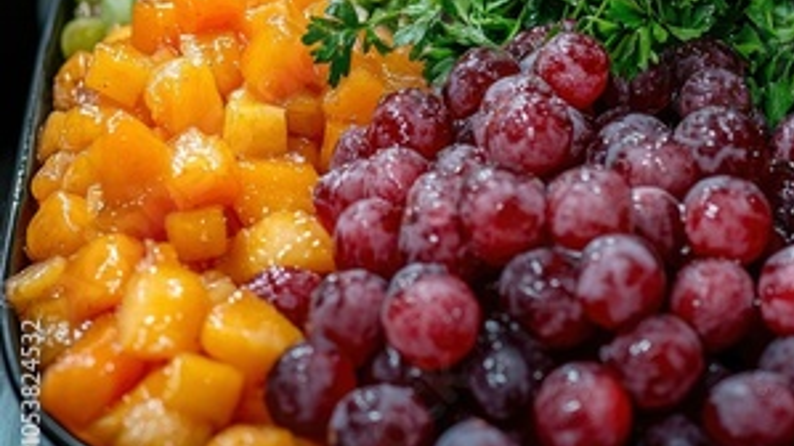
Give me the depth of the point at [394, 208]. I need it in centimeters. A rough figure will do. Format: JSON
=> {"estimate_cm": 77}
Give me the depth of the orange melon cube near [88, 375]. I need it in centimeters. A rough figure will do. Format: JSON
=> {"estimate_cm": 76}
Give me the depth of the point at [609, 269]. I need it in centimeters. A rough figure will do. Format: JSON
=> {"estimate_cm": 74}
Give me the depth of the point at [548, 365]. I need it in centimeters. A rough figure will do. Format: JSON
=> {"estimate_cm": 74}
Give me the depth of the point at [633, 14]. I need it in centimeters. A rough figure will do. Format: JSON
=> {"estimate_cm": 82}
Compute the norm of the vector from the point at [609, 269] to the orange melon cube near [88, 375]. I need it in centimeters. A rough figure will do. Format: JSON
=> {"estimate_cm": 17}
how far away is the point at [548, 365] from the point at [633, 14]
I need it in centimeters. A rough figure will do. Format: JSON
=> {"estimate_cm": 14}
